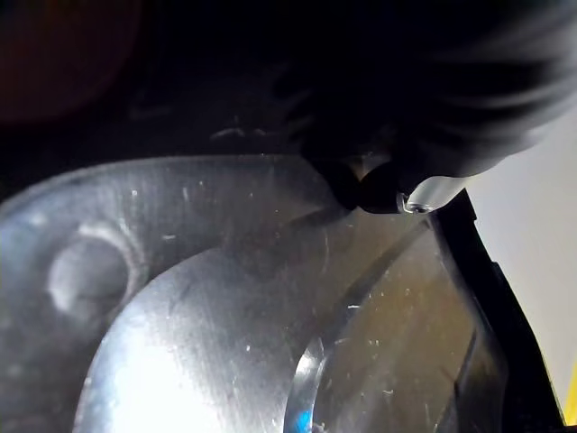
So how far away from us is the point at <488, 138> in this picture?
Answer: 6.4 cm.
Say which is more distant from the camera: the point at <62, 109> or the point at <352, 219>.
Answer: The point at <352, 219>.
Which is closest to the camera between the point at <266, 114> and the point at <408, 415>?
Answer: The point at <266, 114>.
